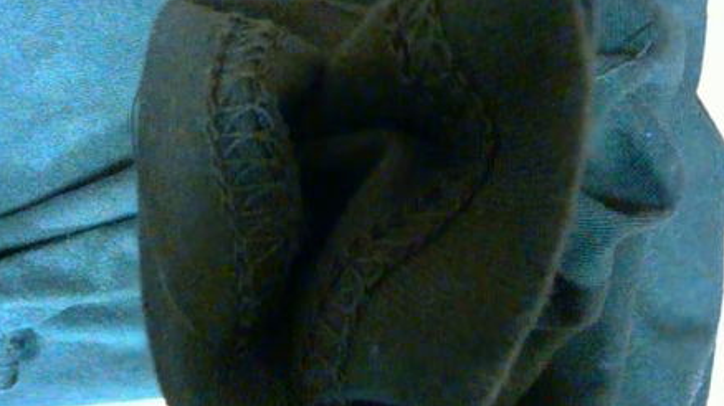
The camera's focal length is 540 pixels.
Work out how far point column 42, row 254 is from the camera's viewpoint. 7.2 inches
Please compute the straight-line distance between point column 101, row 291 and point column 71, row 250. 0.7 inches
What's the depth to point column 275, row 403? 3.2 inches
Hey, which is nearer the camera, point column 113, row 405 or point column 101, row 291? Point column 101, row 291
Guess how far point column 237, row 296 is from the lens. 3.1 inches
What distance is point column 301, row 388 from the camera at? 3.1 inches
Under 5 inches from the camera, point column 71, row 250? No
